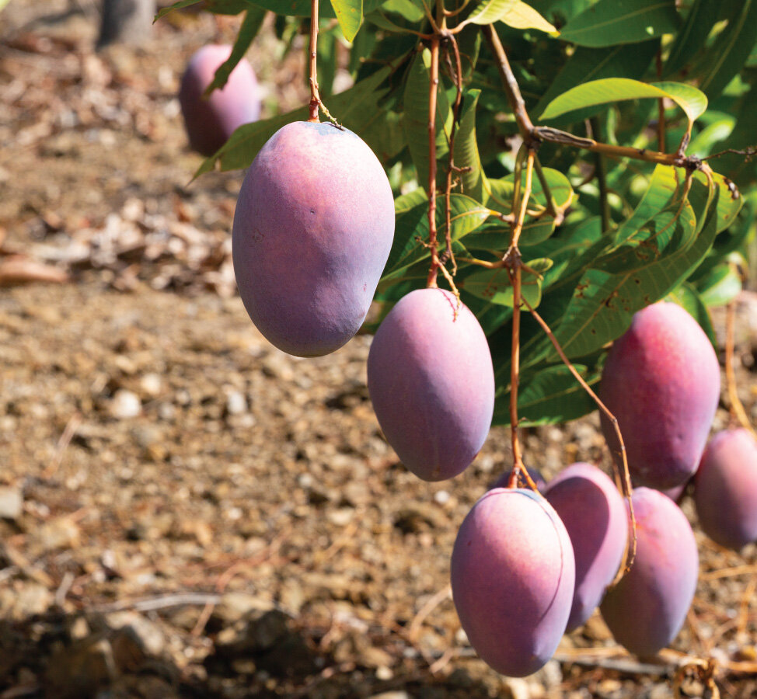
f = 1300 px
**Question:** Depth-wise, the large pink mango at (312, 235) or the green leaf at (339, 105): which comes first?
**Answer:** large pink mango

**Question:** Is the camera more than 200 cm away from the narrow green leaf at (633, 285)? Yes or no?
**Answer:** no

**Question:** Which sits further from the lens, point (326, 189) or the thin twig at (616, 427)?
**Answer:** thin twig at (616, 427)

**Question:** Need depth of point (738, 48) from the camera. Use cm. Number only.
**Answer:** 89.5

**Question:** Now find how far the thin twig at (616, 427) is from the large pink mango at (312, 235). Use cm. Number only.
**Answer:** 23.3

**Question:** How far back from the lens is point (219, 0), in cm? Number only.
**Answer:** 85.9

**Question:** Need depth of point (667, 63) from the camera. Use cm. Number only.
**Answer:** 91.9

